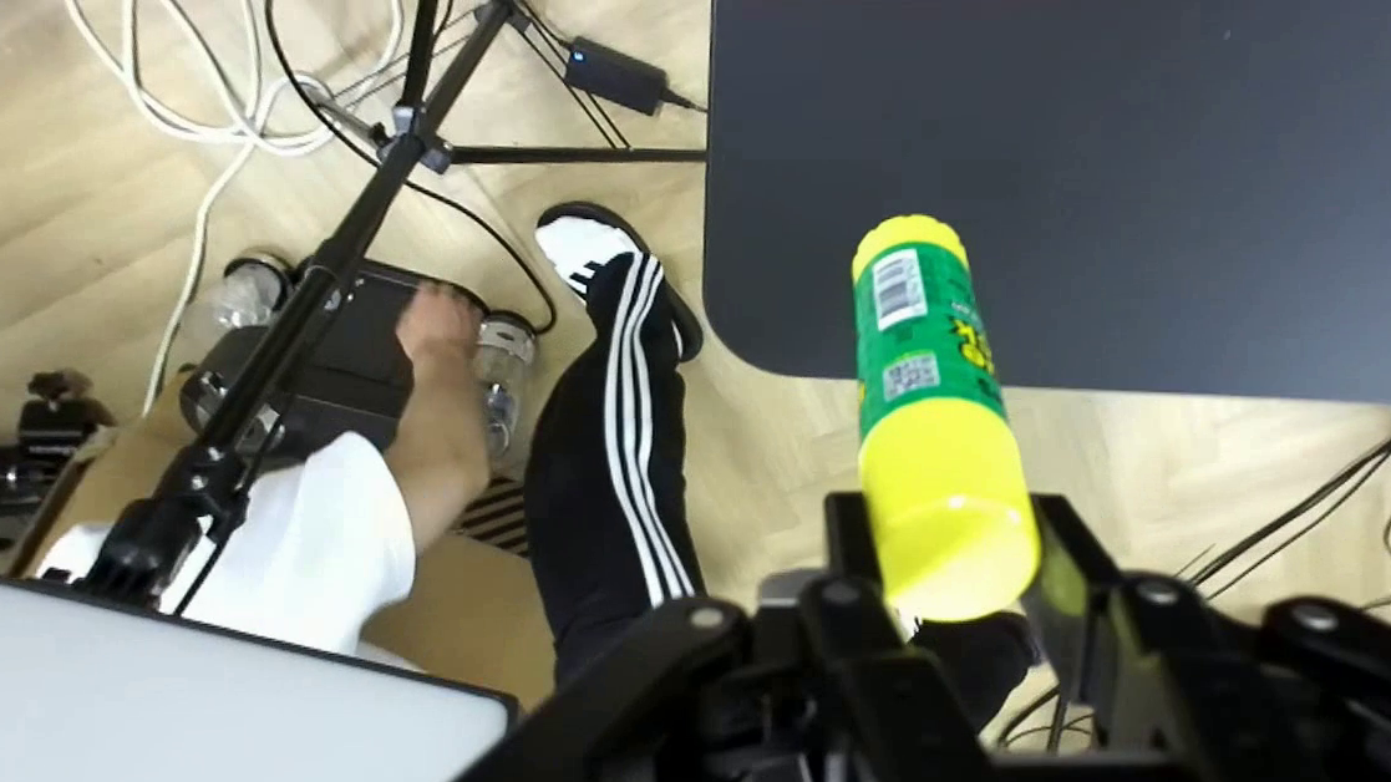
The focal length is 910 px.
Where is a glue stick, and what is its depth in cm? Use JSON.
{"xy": [957, 537], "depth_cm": 15.1}
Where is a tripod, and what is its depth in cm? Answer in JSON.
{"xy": [203, 483], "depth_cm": 43.9}
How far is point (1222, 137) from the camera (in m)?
0.433
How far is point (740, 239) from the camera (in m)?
0.461
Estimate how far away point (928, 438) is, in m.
0.160
